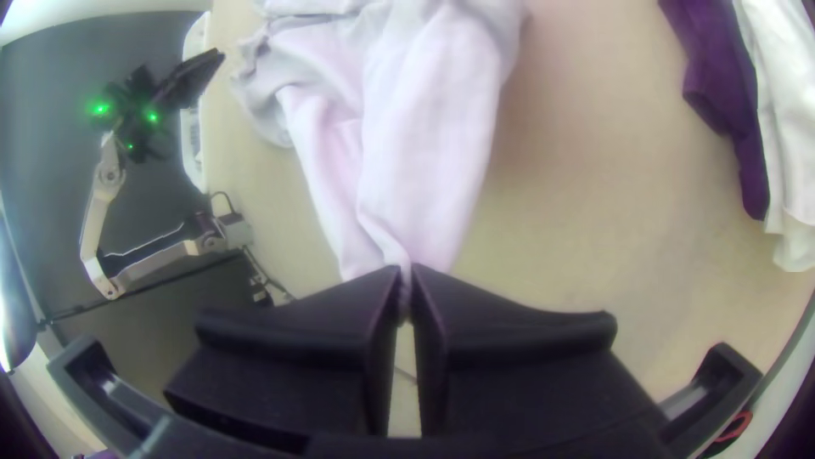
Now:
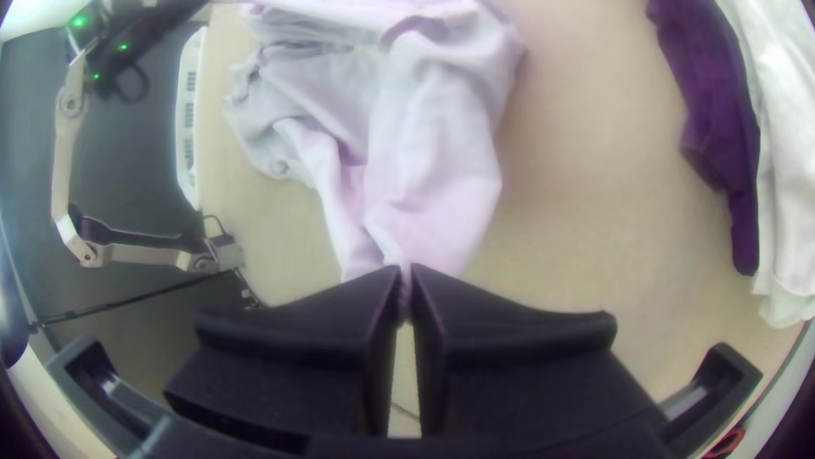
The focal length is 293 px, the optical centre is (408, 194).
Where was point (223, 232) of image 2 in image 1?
[232, 210]
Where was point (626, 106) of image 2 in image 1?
[629, 56]
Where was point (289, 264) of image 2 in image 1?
[299, 235]
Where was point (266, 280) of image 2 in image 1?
[275, 256]
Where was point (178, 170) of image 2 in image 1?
[184, 155]
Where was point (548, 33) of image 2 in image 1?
out of view
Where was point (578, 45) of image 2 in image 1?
[580, 1]
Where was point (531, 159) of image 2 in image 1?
[541, 107]
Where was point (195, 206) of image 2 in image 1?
[202, 189]
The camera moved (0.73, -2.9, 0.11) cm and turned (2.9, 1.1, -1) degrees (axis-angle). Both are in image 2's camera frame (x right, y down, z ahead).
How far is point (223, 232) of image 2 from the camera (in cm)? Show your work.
Same point in image 1: (232, 210)
Lens distortion: too large to triangulate
Depth by eye ≈ 59.5 cm
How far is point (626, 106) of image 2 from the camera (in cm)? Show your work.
Same point in image 1: (629, 56)
Lens distortion: too large to triangulate
Depth by eye ≈ 15.9 cm
